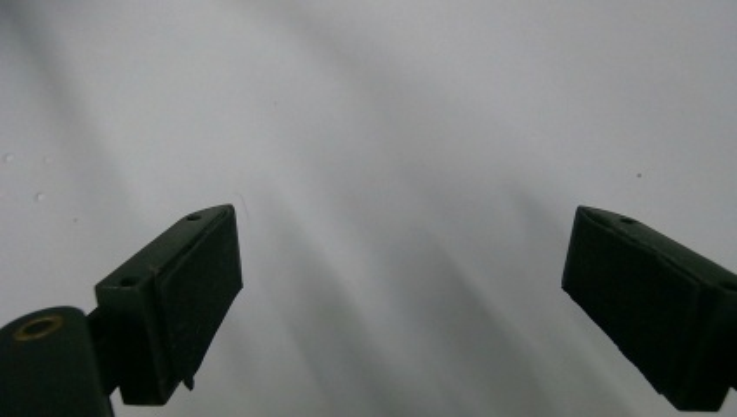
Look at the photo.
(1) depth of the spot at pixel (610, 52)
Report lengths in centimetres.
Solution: 16.2
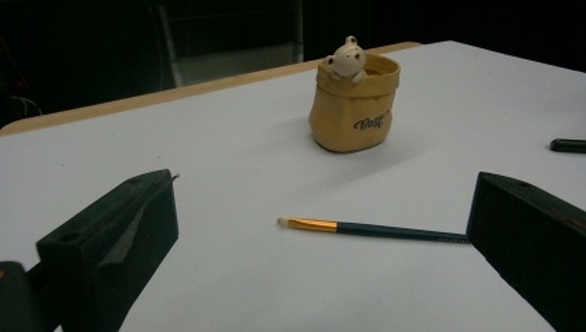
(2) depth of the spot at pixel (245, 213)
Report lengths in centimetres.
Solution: 23.3
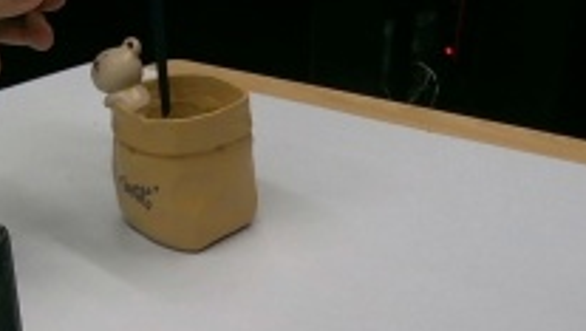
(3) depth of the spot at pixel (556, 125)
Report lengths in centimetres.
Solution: 170.3
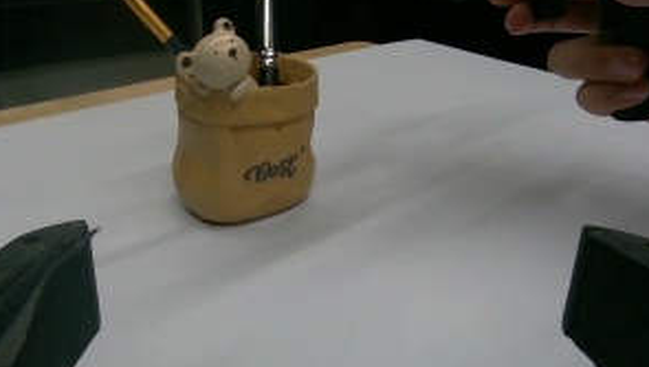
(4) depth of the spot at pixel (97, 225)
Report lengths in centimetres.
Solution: 25.5
